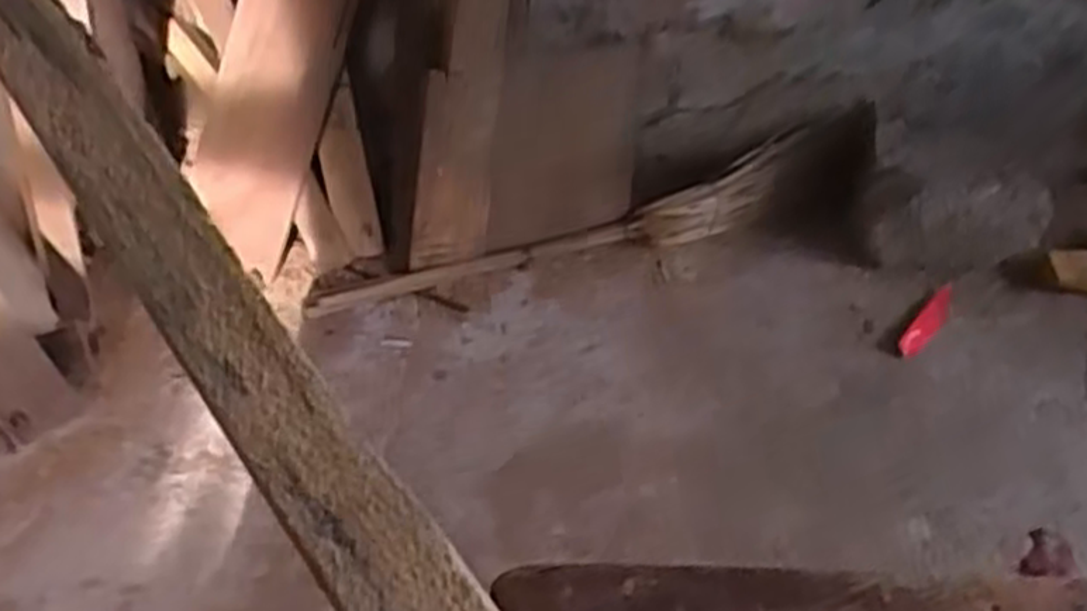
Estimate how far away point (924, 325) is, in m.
1.698
